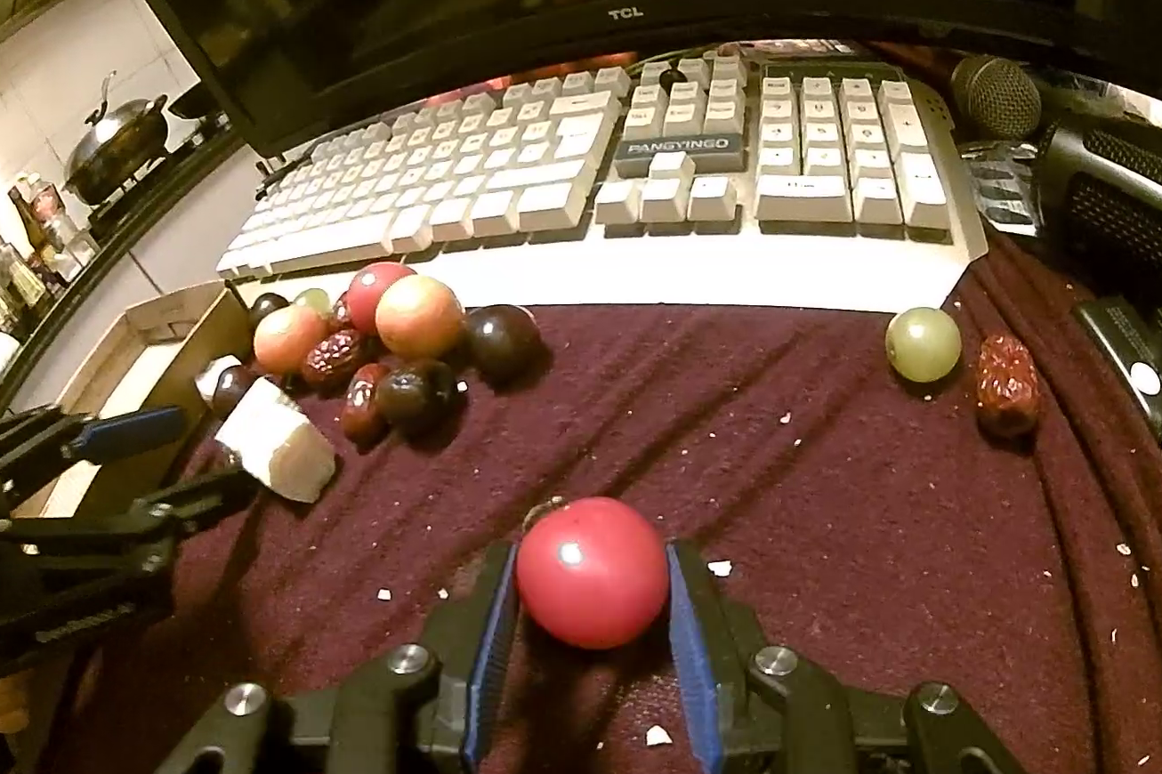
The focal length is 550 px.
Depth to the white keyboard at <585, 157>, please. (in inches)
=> about 8.7 inches
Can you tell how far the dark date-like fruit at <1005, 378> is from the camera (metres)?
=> about 0.111 metres
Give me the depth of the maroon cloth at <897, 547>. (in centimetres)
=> about 11.2 centimetres
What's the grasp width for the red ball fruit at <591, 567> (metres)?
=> about 0.032 metres
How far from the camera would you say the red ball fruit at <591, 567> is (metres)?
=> about 0.106 metres
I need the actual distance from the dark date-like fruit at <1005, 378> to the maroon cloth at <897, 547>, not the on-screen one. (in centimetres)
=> about 5.4 centimetres
